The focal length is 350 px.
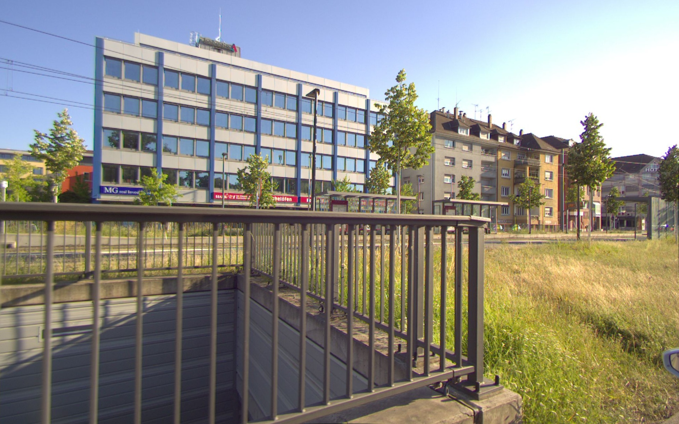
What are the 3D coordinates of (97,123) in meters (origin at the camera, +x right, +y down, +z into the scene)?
(-23.16, -8.31, 32.97)

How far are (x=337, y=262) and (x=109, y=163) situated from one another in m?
38.2

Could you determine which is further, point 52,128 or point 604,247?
point 52,128

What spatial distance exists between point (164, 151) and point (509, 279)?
36.7 metres

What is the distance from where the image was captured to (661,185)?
2010cm

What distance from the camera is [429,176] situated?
182 feet

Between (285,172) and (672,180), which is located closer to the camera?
(672,180)

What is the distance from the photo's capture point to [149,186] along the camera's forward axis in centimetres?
3142

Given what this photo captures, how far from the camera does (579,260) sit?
10.5 m

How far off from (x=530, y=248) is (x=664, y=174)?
43.8 ft

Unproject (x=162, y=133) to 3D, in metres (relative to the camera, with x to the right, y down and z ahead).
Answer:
(-18.54, -8.06, 35.99)

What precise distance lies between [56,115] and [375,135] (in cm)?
1744

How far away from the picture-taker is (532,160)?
6457 cm

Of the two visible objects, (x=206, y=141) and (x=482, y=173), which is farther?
(x=482, y=173)

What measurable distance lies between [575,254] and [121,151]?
37498 millimetres

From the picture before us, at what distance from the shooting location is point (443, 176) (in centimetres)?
5723

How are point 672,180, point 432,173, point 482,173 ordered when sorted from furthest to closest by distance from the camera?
point 482,173 → point 432,173 → point 672,180

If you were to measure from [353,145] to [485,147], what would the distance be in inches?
1154

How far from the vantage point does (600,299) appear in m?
5.97

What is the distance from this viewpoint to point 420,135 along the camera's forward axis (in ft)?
33.0

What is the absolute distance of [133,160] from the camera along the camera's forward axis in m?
34.5

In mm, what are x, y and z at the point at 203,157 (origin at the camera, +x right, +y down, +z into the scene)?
(-14994, -5955, 37766)

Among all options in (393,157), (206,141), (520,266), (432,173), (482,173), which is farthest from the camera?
(482,173)
